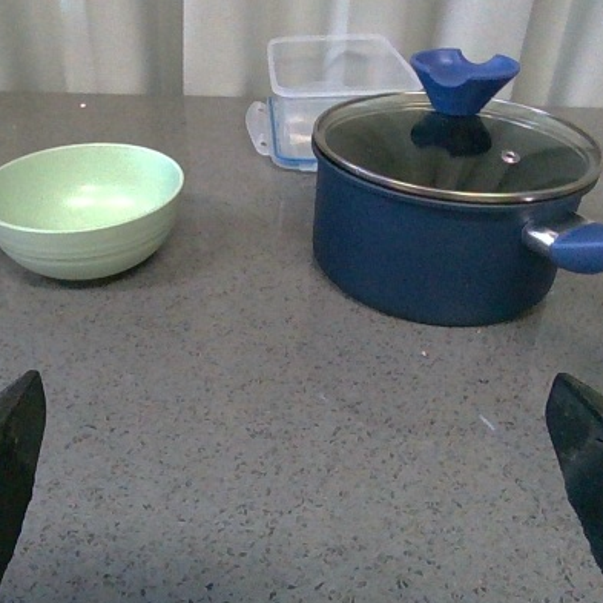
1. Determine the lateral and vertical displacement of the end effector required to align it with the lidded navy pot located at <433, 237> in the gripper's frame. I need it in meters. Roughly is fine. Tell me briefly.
Shift 0.10m to the right and 0.09m down.
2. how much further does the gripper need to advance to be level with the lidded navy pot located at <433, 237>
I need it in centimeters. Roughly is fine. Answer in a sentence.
In the pointing direction, the distance still to close between the jaws and the lidded navy pot located at <433, 237> is 21cm.
